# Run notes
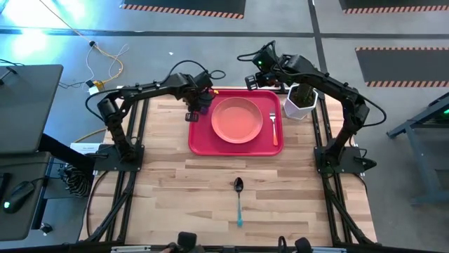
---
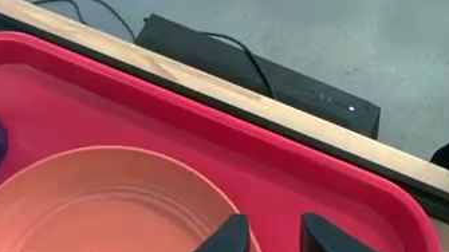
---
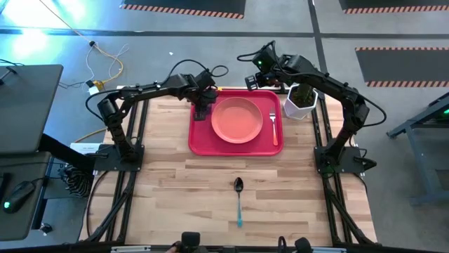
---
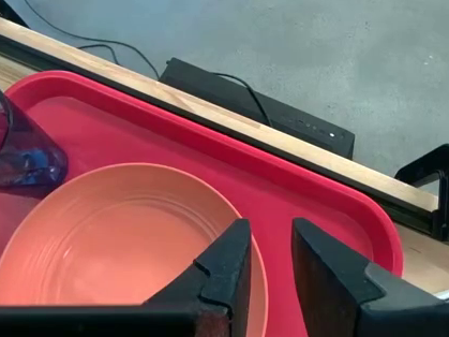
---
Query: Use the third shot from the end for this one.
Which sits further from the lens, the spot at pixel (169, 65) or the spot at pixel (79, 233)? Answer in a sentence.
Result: Of the spot at pixel (79, 233) and the spot at pixel (169, 65), the more distant from the viewpoint is the spot at pixel (169, 65).
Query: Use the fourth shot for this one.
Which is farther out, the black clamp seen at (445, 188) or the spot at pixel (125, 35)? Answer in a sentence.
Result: Of the two, the black clamp seen at (445, 188) and the spot at pixel (125, 35), the farther is the spot at pixel (125, 35).
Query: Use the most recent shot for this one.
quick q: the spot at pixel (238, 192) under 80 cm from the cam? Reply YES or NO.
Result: YES.
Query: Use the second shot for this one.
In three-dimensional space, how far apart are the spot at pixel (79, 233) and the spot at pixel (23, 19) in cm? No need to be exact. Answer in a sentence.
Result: In the real scene, the spot at pixel (79, 233) and the spot at pixel (23, 19) are separated by 21 cm, point to point.
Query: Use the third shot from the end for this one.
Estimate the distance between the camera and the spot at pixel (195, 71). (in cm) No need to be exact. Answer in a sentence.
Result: The spot at pixel (195, 71) has a depth from the camera of 40 cm.
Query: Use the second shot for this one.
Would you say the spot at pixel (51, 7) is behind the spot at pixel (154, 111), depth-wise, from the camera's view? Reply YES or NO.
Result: YES.
